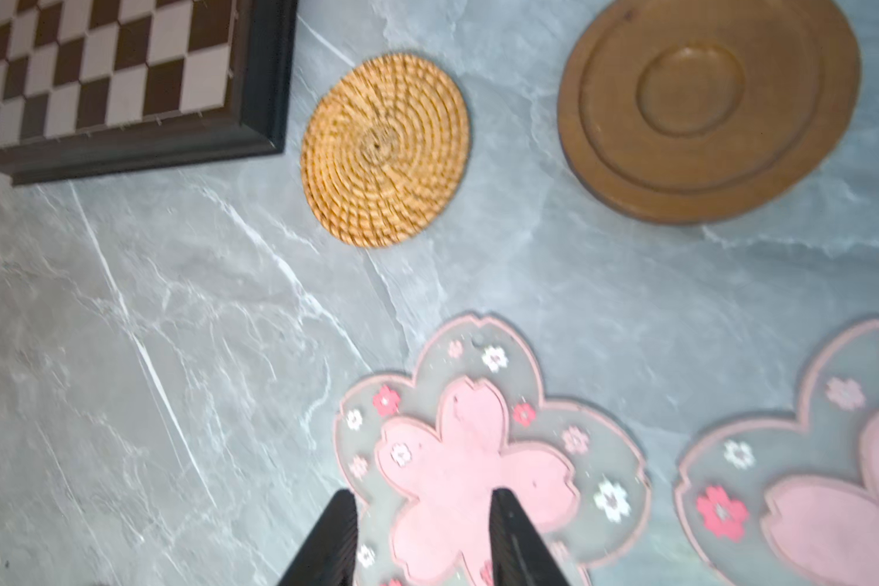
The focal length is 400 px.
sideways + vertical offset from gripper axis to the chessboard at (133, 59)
Left by 0.192 m, up by 0.095 m.
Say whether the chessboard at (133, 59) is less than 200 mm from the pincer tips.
No.
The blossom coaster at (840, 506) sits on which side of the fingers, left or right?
Right.
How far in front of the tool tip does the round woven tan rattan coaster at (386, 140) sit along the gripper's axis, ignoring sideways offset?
0.177 m.
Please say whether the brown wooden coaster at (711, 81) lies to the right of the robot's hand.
Yes.
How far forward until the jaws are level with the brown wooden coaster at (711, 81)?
0.125 m.
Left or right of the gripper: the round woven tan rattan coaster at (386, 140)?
Left.
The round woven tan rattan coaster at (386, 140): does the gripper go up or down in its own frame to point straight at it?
Up.
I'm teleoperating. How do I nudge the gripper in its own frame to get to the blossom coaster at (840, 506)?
Right by 0.155 m, down by 0.046 m, forward by 0.032 m.
